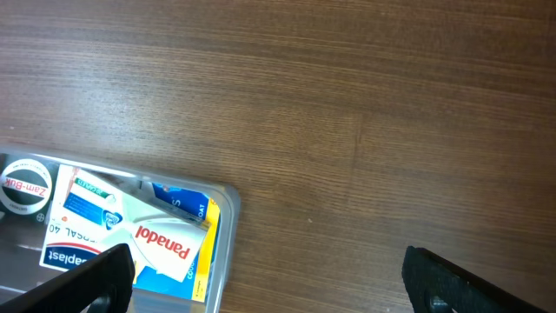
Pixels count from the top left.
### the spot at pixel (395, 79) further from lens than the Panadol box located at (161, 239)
yes

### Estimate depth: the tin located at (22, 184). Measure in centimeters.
27.8 cm

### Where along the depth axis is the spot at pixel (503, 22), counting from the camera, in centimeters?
27.7 cm

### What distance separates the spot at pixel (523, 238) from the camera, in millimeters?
274 mm

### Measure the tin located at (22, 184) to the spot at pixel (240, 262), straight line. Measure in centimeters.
23.2 cm

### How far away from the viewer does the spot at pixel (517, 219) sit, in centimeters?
27.5 cm

